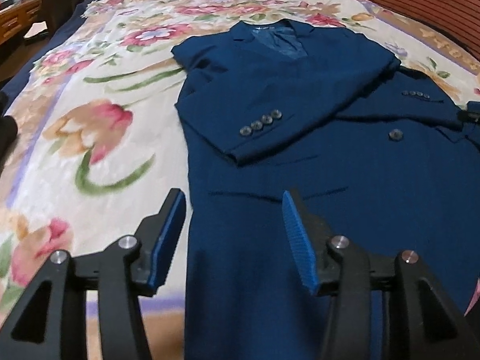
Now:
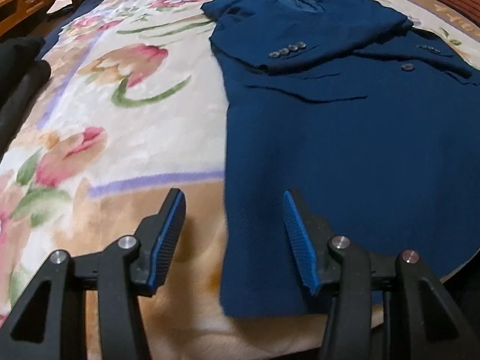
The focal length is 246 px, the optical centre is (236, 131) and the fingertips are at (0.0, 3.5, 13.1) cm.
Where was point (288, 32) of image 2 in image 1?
[263, 96]
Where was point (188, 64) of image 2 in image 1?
[154, 134]
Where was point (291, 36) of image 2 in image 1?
[266, 101]
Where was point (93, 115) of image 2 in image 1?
[58, 202]
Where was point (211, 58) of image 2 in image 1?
[178, 128]
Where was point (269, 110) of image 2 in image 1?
[235, 223]
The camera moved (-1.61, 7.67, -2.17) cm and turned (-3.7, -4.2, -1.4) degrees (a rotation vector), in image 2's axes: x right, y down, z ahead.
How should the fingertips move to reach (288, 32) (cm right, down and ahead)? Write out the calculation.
Same point in image 1: (263, 96)
Lens distortion: too large to triangulate
Depth by eye ~ 31.9 cm
Right of the camera ~ 7.3 cm
Down from the camera ~ -13.9 cm
Offset = (right, down, depth) - fingertips = (7.3, -13.9, 31.9) - (0.0, 3.5, 13.1) = (7.3, -17.4, 18.8) cm
Between the fingers? no
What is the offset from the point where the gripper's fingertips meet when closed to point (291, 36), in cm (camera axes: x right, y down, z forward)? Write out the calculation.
Same point in image 1: (266, 101)
Lens distortion: too large to triangulate
Depth by eye ~ 31.6 cm
Right of the camera ~ 7.6 cm
Down from the camera ~ -13.2 cm
Offset = (right, down, depth) - fingertips = (7.6, -13.2, 31.6) - (0.0, 3.5, 13.1) = (7.6, -16.7, 18.5) cm
Between the fingers? no
